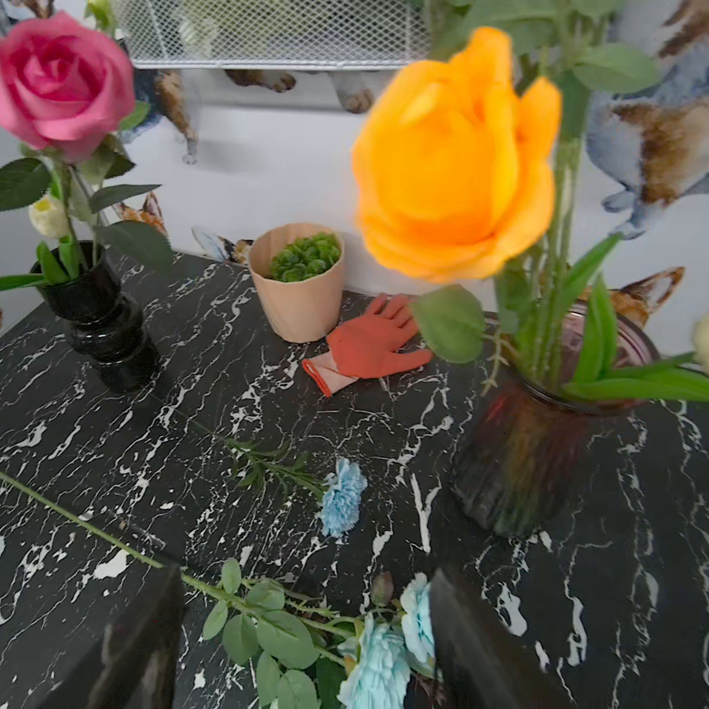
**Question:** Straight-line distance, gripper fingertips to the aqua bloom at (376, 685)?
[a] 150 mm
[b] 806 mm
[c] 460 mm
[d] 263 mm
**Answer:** d

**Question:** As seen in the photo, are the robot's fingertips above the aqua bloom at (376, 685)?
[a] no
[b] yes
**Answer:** b

